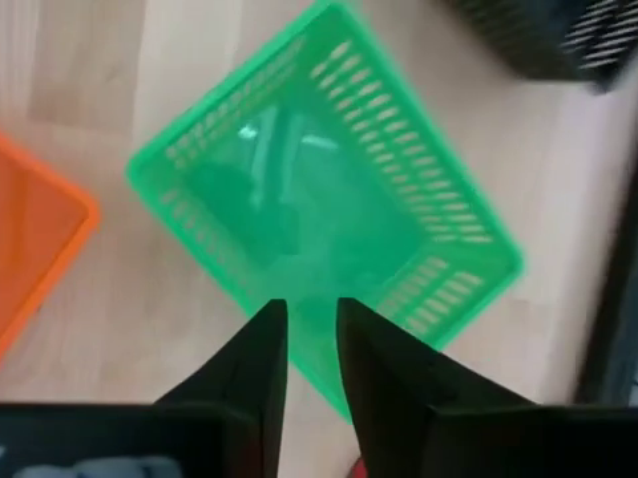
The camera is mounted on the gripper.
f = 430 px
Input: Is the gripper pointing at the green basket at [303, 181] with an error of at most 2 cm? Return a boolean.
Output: True
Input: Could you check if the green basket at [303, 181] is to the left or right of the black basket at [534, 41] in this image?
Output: Left.
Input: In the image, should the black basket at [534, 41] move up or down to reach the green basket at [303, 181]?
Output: Down.
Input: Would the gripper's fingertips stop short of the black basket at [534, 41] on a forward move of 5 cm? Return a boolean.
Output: True
